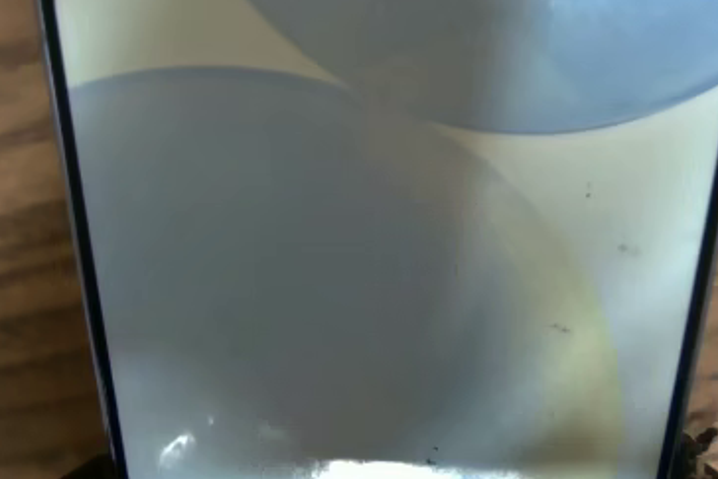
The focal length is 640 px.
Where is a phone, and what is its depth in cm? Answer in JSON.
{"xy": [401, 103], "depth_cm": 6.8}
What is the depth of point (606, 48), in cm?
6.6
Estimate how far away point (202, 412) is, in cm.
8.3
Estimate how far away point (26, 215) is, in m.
0.08
